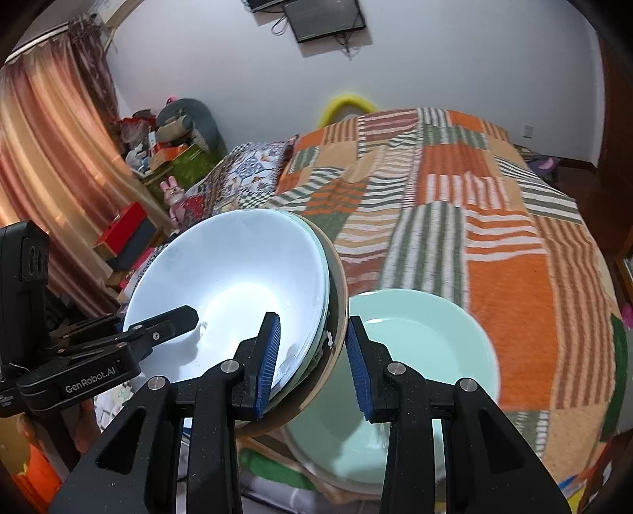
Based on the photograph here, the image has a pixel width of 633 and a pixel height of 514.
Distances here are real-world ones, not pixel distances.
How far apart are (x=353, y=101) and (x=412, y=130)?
2.837 feet

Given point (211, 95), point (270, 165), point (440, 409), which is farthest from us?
point (211, 95)

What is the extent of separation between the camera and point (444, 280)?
24.4cm

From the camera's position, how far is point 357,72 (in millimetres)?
1074

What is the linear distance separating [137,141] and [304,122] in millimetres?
1276

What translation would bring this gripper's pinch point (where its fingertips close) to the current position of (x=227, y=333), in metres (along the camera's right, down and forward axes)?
(-0.060, 0.014, 0.033)

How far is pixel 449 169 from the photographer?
0.397 metres

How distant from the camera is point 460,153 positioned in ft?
1.403

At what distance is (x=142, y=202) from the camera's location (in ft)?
4.537

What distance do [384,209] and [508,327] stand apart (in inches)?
10.25

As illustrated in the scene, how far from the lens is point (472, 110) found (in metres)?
1.043

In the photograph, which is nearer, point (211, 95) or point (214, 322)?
point (214, 322)

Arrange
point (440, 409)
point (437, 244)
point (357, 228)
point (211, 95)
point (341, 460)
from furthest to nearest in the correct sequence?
point (211, 95), point (357, 228), point (437, 244), point (341, 460), point (440, 409)

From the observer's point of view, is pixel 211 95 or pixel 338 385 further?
pixel 211 95

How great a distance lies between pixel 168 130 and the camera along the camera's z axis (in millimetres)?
1322

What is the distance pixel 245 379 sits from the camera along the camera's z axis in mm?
73

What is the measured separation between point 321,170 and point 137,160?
156.3 centimetres

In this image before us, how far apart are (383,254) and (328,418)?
7.91 inches

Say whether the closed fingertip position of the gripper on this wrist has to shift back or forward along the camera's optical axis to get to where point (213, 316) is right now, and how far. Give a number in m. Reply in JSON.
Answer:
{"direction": "forward", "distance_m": 0.044}

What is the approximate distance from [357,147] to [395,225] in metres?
0.440

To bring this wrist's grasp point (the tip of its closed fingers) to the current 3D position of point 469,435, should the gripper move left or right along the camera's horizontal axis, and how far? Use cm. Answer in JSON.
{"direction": "right", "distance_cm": 4.2}

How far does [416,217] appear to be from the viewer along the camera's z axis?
31.8cm

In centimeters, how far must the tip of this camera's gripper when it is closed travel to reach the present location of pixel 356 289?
15.9

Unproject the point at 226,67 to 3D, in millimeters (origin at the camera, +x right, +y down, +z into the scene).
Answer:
(-540, -1253, 1128)

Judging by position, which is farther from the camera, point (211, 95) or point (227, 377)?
point (211, 95)

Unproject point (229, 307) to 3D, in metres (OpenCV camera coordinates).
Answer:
(-0.060, 0.033, 0.173)

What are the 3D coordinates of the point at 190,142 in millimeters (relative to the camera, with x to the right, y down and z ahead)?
(-834, -835, 1409)
